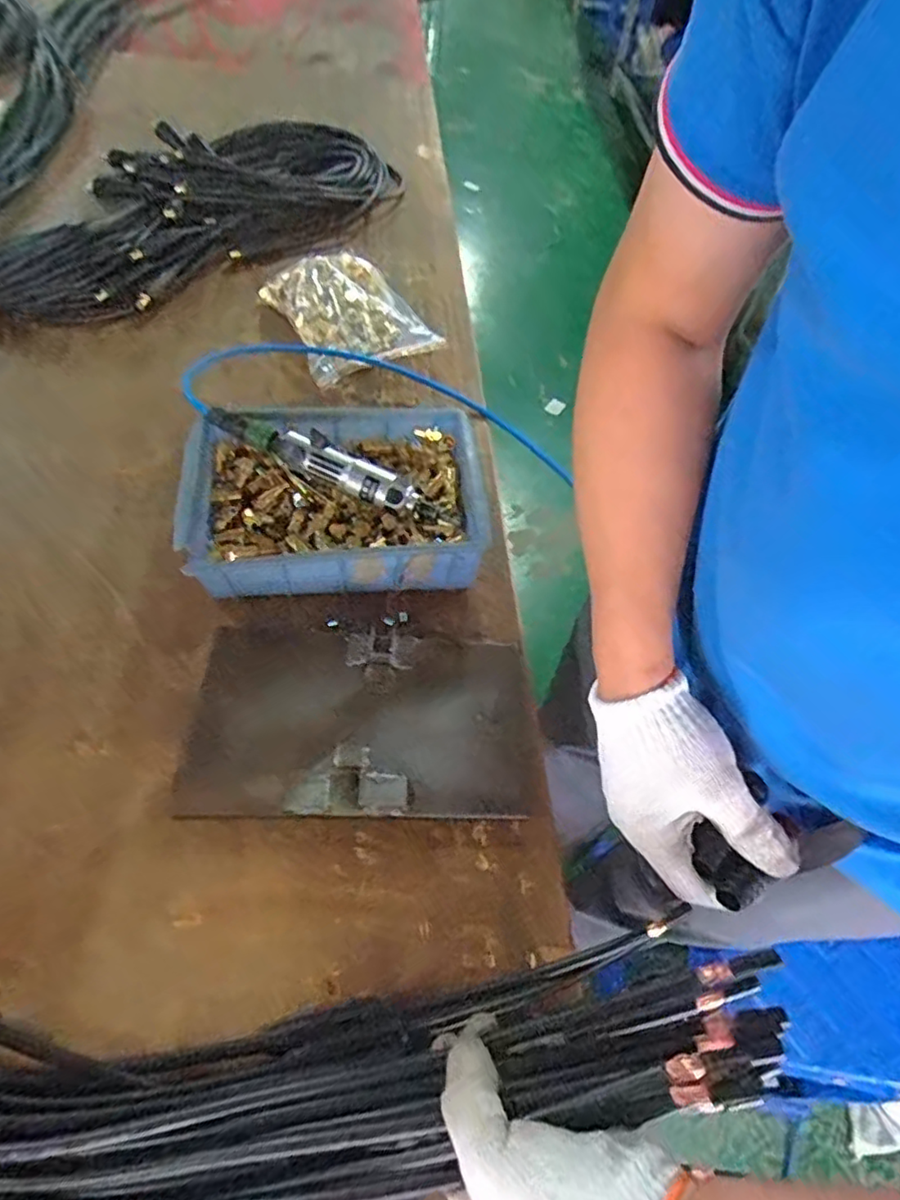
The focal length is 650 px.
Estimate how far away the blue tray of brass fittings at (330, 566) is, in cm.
69.3
